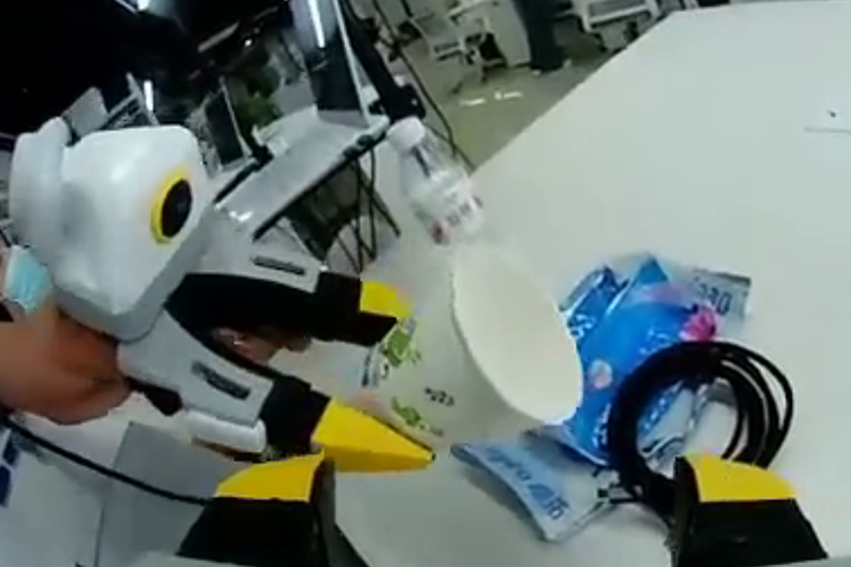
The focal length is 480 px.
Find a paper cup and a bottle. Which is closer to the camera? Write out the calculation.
Paper cup: pixel (480, 365), depth ~ 14.7 cm
Bottle: pixel (440, 194), depth ~ 41.0 cm
Depths: 14.7 < 41.0
Closer to the camera: paper cup
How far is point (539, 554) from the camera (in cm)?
23.7
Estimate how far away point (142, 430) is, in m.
0.275
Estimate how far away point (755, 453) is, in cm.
21.1
